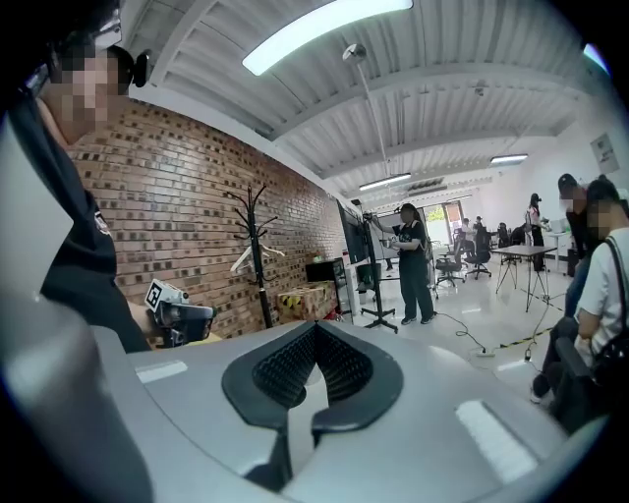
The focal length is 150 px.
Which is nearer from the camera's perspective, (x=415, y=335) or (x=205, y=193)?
(x=205, y=193)

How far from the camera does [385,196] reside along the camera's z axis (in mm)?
4810

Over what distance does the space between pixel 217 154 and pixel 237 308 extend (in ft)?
4.409

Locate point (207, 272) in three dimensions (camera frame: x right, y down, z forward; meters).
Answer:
(-0.785, 0.176, 0.914)

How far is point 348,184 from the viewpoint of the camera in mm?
3893

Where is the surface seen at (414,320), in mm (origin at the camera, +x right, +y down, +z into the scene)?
(1339, 1013, 1737)

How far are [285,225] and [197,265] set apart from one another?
1081 millimetres

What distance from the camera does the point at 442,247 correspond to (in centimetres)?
327.9

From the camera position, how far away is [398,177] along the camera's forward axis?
280.5 cm

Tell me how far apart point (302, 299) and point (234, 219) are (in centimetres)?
90.4

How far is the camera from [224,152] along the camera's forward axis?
1.109 metres

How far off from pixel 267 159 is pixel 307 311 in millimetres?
1766

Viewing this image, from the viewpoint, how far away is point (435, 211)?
391.3 cm

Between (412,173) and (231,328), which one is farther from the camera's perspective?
(412,173)

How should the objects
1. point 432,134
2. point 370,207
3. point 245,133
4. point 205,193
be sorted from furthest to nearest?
point 370,207 > point 432,134 > point 245,133 > point 205,193

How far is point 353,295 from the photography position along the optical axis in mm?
2350

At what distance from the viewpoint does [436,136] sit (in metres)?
1.873
